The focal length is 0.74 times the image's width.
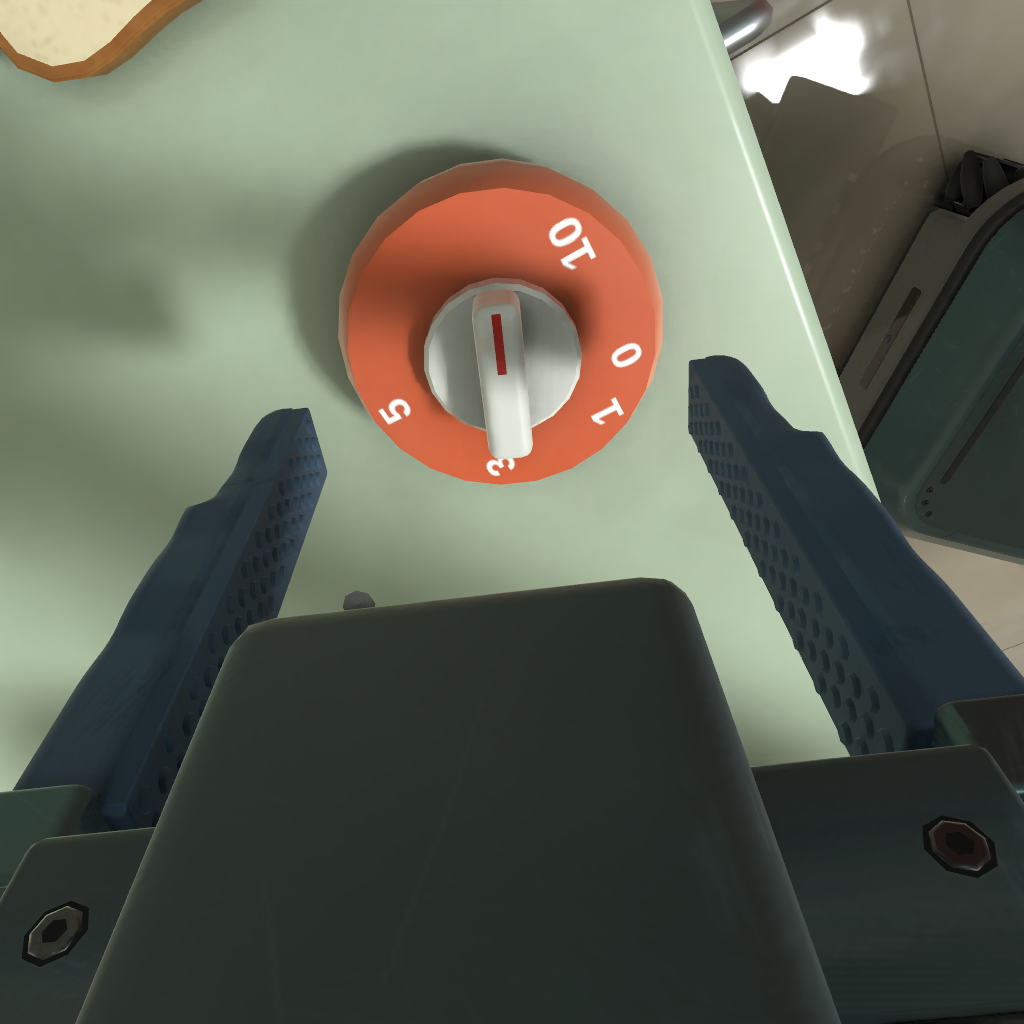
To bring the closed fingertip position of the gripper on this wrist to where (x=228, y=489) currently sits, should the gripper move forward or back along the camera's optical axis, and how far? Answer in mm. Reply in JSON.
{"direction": "back", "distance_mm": 32}

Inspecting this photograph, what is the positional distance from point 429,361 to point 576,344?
37 mm

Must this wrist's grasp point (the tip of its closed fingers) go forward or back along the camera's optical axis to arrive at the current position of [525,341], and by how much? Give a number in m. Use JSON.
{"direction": "forward", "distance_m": 0.022}

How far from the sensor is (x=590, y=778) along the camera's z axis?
1.49 inches

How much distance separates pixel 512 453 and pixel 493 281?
4.1cm

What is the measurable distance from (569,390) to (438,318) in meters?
0.038

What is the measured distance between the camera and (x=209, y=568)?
11.5 centimetres

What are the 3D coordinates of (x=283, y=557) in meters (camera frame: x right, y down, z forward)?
(-0.041, 0.008, 0.137)

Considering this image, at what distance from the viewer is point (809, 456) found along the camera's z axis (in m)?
0.122

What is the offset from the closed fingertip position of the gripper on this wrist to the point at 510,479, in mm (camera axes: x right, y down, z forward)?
(2, 11, 52)

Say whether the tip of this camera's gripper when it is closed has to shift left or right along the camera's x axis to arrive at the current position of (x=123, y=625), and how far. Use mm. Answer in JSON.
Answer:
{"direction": "left", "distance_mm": 52}

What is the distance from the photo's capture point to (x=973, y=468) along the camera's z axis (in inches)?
37.75

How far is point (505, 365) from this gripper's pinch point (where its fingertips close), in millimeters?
15

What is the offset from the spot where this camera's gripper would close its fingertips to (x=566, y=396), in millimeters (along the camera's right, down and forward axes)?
(16, -9, 30)

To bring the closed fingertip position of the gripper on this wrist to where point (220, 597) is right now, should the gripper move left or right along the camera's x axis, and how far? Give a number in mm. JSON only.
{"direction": "left", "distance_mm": 40}

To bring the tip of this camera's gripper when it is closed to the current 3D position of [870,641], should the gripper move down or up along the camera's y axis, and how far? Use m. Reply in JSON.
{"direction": "down", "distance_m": 0.035}

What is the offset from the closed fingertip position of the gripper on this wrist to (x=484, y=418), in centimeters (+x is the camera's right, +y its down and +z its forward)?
(-0.5, -0.4, 3.3)

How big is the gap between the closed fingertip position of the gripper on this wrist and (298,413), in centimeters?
4.3

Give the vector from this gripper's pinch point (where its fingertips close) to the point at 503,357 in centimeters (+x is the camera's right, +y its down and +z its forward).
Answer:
(0.0, -1.5, 0.6)

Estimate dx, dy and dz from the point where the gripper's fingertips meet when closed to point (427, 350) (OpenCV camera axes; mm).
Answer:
(-19, -20, 23)
